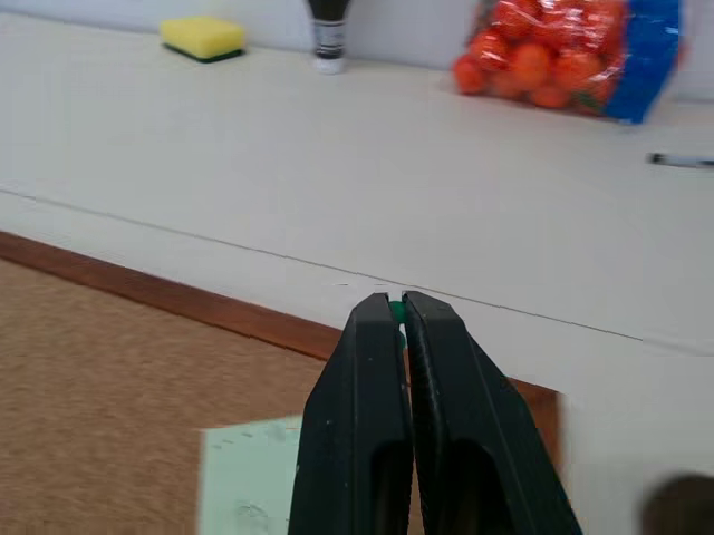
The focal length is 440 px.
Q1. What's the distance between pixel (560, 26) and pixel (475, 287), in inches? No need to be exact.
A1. 13 in or so.

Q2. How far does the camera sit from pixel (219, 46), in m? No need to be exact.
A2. Approximately 0.54 m.

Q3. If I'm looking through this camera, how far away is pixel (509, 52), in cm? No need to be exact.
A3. It's roughly 45 cm from the lens.

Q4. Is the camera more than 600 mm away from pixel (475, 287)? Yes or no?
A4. No.

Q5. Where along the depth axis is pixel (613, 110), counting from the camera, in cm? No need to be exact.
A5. The camera is 44 cm from pixel (613, 110).

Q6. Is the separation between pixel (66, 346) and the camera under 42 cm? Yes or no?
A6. Yes.

